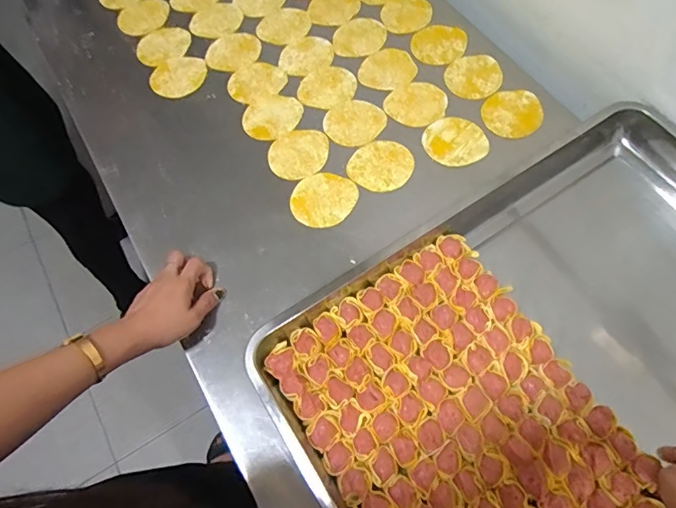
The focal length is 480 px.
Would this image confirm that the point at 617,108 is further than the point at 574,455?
Yes

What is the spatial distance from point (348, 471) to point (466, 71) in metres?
0.572

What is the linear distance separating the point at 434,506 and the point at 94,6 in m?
0.903

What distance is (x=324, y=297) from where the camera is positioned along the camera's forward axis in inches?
21.17

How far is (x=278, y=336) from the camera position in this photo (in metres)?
0.533

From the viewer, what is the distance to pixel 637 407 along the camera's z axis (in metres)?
0.485

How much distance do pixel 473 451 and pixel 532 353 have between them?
0.118 m

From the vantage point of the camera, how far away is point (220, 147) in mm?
690

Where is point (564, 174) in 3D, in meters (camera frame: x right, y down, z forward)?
(0.293, -0.103, 0.612)

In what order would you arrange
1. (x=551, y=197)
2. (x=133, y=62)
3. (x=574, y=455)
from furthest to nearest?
(x=133, y=62)
(x=551, y=197)
(x=574, y=455)

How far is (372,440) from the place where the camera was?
479 mm

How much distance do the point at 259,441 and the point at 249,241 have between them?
24.2 cm

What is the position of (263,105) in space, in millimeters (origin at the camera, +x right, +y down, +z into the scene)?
(-110, -219, 717)

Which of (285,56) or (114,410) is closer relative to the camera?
(285,56)

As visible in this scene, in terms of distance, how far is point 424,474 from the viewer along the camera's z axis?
0.463 m

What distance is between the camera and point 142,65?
76.3 cm

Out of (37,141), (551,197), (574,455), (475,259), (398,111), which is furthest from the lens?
(37,141)

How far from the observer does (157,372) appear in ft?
4.166

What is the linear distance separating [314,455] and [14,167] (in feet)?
3.787

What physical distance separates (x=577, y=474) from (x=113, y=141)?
716 mm

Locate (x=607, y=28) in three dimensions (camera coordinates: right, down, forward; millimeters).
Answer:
(378, -316, 662)

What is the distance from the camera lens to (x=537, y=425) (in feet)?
1.553

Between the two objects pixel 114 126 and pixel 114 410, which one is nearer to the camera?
pixel 114 126
